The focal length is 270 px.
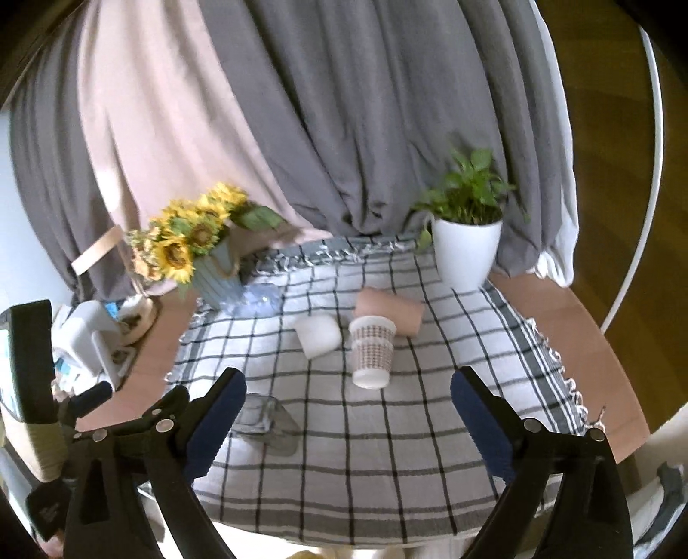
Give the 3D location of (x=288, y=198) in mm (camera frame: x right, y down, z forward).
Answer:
(-147, -244, 634)

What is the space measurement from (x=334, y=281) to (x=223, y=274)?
0.799 feet

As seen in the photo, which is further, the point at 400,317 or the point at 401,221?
the point at 401,221

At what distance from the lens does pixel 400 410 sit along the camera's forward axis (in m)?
0.332

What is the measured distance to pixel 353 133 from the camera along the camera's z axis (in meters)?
0.477

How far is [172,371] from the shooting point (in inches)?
17.45

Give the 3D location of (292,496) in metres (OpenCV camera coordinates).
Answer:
(-0.067, 0.251, 0.253)

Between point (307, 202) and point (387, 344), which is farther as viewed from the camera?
point (307, 202)

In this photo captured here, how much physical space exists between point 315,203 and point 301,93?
0.262 meters

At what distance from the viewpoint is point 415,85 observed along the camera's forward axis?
0.399 m

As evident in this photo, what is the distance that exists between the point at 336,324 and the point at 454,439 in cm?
24.5

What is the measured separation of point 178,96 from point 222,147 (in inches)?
7.21

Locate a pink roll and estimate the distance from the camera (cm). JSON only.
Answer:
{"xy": [393, 312], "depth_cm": 39.9}

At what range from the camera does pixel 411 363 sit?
1.277 feet

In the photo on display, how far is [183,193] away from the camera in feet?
1.710

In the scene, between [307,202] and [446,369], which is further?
[307,202]

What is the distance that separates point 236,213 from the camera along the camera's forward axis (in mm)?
529

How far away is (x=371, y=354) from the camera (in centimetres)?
35.1
